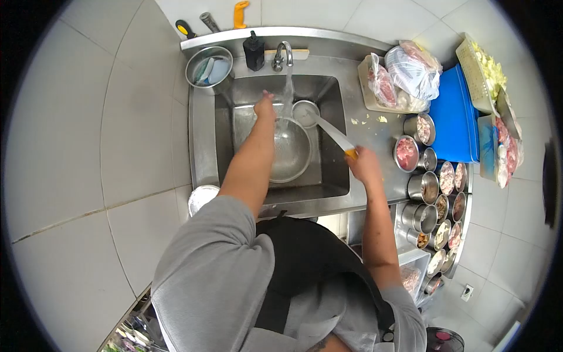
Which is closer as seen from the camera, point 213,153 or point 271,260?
point 271,260

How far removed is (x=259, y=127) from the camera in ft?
1.65

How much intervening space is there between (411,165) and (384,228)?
0.49 metres

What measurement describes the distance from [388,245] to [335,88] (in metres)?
0.64

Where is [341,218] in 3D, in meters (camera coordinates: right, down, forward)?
(0.542, 0.319, 1.566)

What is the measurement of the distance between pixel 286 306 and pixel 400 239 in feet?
2.64

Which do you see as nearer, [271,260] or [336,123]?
[271,260]

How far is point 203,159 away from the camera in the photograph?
2.042 ft

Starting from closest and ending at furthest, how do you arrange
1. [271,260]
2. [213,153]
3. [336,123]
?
[271,260] → [213,153] → [336,123]

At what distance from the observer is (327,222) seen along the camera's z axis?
4.991ft

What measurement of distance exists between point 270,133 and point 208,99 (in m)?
0.32

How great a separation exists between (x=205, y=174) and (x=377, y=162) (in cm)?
57.7

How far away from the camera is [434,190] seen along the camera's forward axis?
2.263 ft

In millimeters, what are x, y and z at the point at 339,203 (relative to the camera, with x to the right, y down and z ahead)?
(229, 81, 694)

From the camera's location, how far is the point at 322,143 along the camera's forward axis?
3.337 feet

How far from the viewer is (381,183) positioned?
1.385 feet

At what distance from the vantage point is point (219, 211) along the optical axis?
0.837 feet

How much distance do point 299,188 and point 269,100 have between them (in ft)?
1.78

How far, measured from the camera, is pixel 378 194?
0.40 meters

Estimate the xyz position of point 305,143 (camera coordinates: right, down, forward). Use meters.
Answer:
(0.116, -0.198, 0.880)

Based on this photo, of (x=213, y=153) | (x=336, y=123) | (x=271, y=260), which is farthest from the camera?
(x=336, y=123)

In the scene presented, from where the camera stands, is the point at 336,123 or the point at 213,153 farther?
the point at 336,123

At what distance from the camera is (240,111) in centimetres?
93.8
